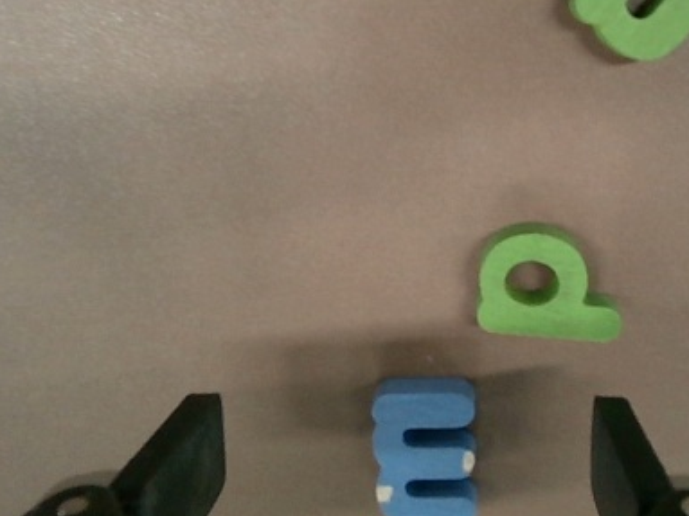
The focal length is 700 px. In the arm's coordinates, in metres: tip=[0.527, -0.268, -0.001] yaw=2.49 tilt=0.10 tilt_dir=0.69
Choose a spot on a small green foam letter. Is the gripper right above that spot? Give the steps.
Small green foam letter: pixel (558, 310)
Where the gripper would land: (406, 442)
Gap right in the picture ≈ 0.035 m
Gap up in the picture ≈ 0.034 m
Picture right, in the arm's axes = (cos(yaw), sin(yaw)) = (cos(2.49), sin(2.49)) = (-0.795, 0.606)
Picture up, in the arm's axes = (-sin(yaw), cos(yaw)) = (-0.606, -0.795)
Move = gap right · picture right + gap up · picture up = 0.035 · (-0.795, 0.606) + 0.034 · (-0.606, -0.795) = (-0.048, -0.006) m
New position = tip + move = (0.527, -0.268) + (-0.048, -0.006) = (0.479, -0.274) m
Distance to move = √((-0.048)² + (-0.006)²) = 0.048 m
Lined up (within 0.02 m)? 0.048 ≥ 0.02, so no
